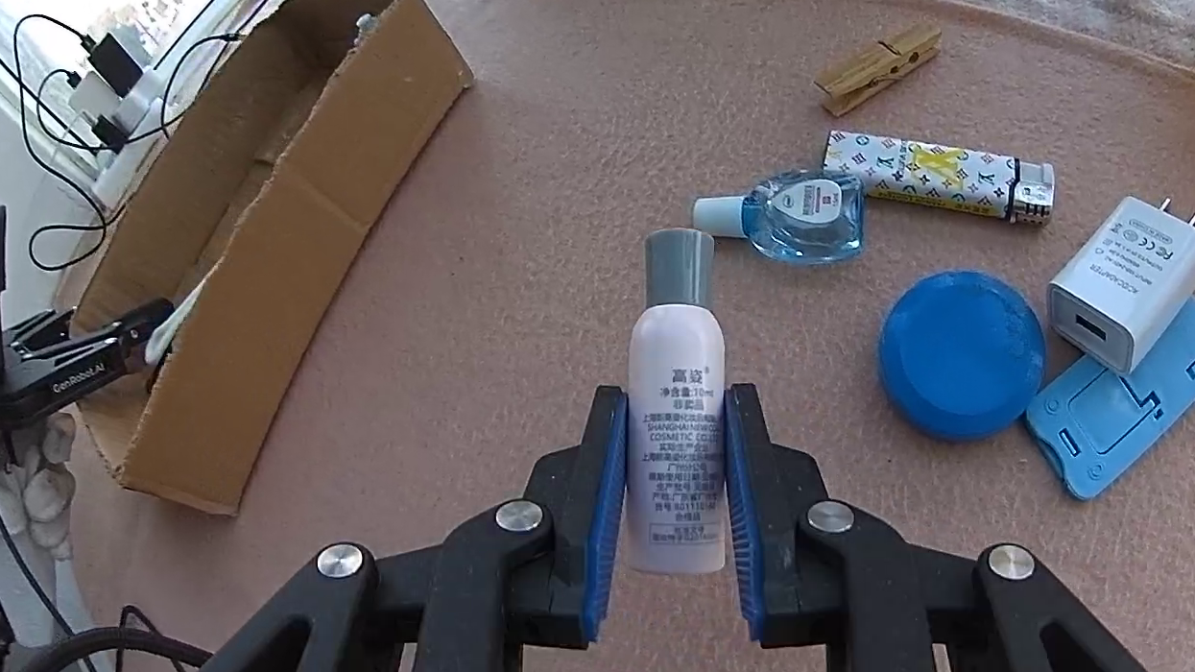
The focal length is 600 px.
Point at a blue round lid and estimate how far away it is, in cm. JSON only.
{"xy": [961, 344], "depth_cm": 15.2}
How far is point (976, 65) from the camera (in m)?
0.213
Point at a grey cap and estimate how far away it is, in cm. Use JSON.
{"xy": [679, 256], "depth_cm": 12.3}
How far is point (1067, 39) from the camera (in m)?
0.208
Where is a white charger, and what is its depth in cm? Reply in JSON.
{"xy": [1137, 270], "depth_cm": 13.1}
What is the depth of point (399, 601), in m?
0.064
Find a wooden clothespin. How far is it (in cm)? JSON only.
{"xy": [854, 79], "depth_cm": 20.8}
